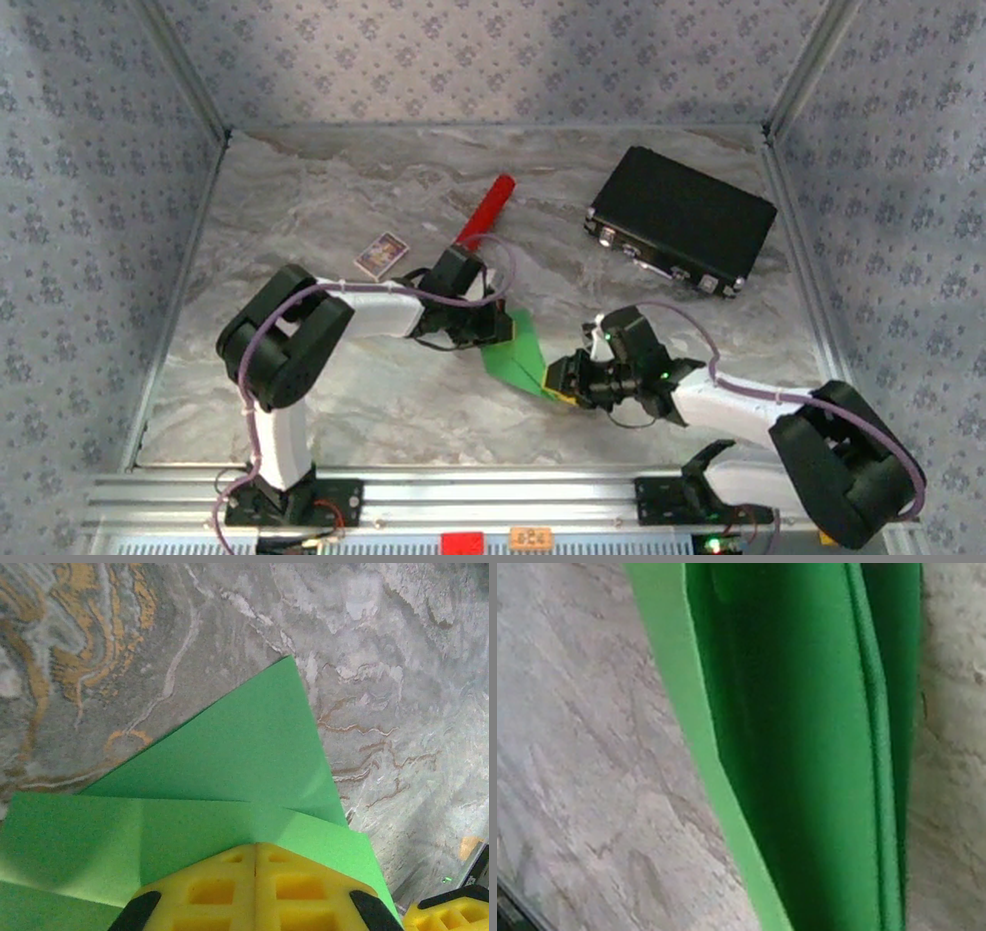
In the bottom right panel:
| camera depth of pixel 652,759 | 19.7 cm |
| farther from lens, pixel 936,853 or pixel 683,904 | pixel 683,904 |
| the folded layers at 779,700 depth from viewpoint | 10.9 cm |
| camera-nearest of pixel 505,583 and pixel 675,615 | pixel 675,615 |
